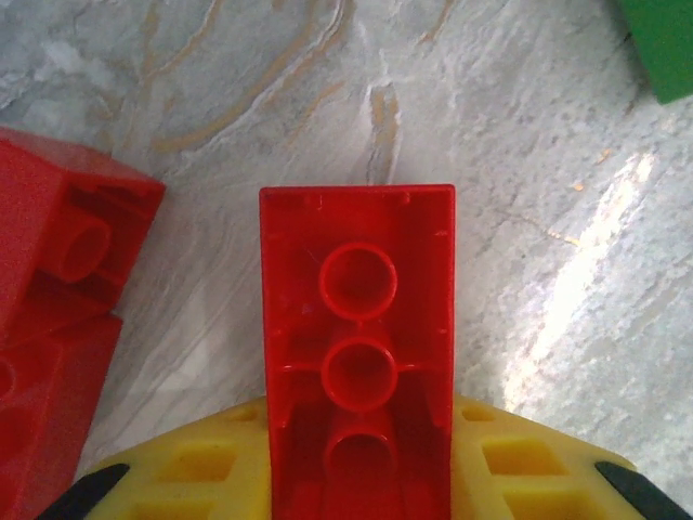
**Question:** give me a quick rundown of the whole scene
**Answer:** Yellow gripper fingers are on either side of a red toy brick, with its hollow underside and round tubes facing the camera. More red brick parts are at the left edge, and a bit of something green is in the top right corner. It's all over a grey, marble-look surface with a bright streak of glare on the right.

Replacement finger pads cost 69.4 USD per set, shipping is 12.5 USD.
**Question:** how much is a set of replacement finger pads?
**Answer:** 69.4 USD

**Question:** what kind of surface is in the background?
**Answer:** A grey, stone- or marble-look surface with tan and white veins.

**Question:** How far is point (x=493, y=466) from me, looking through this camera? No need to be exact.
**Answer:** approximately 7 centimetres

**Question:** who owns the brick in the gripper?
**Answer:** Can't tell from a photo.

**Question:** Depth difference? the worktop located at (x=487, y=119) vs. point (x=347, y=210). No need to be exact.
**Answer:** approximately 2 centimetres

